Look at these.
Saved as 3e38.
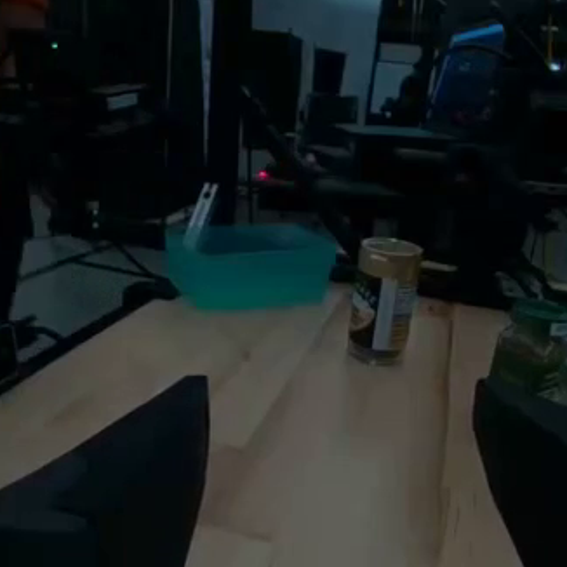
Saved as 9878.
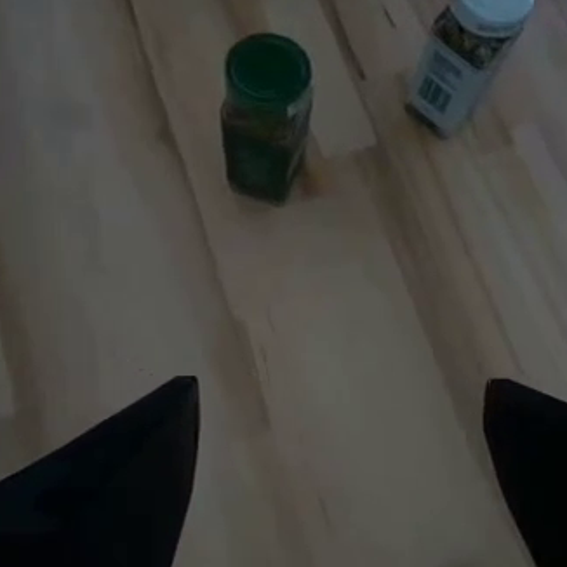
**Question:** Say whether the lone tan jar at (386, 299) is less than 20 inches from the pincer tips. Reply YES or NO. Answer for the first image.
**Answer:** YES

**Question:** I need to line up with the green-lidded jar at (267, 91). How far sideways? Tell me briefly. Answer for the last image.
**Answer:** 1.1 inches to the left, approximately.

